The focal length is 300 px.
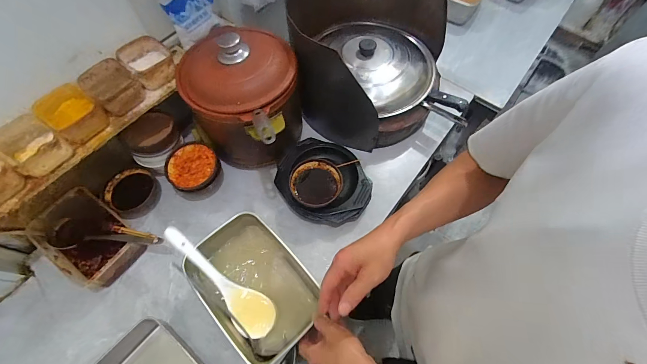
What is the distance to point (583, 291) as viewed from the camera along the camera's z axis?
20.0 cm

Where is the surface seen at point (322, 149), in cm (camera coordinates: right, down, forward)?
(-0.2, -7.8, 71.8)

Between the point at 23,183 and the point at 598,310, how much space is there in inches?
28.99

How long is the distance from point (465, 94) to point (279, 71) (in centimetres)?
59.6

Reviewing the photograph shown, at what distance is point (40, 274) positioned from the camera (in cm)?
63.4

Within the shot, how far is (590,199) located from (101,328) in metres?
0.785

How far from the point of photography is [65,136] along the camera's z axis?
0.509 m

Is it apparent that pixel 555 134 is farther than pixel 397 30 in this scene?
No

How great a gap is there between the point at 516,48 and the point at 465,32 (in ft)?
0.598

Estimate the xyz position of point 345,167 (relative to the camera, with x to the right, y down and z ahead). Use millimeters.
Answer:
(52, -34, 694)

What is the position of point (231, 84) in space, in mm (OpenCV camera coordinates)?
(-164, -173, 530)

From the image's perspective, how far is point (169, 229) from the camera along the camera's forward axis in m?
0.556

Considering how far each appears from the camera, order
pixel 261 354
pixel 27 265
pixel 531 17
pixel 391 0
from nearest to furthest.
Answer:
1. pixel 261 354
2. pixel 27 265
3. pixel 391 0
4. pixel 531 17

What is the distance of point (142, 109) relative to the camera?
0.572 meters

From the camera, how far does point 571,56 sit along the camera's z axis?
2.023 meters

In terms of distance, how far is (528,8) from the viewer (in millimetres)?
1061

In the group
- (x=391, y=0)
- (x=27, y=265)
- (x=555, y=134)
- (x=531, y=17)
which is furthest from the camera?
(x=531, y=17)

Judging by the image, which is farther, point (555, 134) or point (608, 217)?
point (555, 134)

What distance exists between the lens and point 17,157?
0.512 meters

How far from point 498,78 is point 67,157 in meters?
1.091

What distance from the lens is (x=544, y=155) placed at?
0.895ft

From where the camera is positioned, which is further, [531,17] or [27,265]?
[531,17]

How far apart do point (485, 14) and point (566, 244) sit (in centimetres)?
106.4
